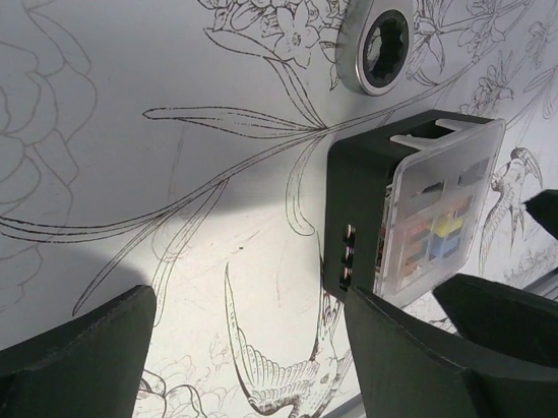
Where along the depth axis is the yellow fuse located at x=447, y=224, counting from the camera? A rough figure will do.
20 cm, roughly.
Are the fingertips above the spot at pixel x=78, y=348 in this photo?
Yes.
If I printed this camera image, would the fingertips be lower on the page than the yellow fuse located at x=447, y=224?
Yes.
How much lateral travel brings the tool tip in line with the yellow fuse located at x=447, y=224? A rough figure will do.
Just about 11 cm to the right.
